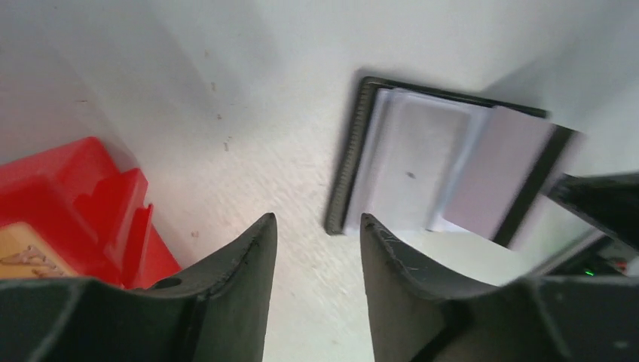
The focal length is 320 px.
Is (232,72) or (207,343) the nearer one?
(207,343)

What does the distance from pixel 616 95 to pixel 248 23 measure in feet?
0.976

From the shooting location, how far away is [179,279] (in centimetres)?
7.6

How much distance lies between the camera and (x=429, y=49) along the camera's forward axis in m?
0.189

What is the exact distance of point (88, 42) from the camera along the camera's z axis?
0.442 ft

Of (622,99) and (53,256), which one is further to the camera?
(622,99)

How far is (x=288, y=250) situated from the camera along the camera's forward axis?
0.715 ft

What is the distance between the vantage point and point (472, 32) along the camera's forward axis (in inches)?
7.64

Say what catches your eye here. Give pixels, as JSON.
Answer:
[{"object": "red bin", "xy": [75, 204]}]

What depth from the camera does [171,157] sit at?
0.544 feet

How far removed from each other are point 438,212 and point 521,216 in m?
0.057

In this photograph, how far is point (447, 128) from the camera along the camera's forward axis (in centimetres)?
21.9

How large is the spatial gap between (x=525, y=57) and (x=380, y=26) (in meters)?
0.113

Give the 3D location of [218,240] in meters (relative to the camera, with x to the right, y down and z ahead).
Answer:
(-0.062, 0.035, 0.196)

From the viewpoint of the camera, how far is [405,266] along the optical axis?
8.6cm

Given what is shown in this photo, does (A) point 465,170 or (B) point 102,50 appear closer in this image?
(B) point 102,50

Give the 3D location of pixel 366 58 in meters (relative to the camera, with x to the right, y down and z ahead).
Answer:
(0.025, -0.069, 0.179)
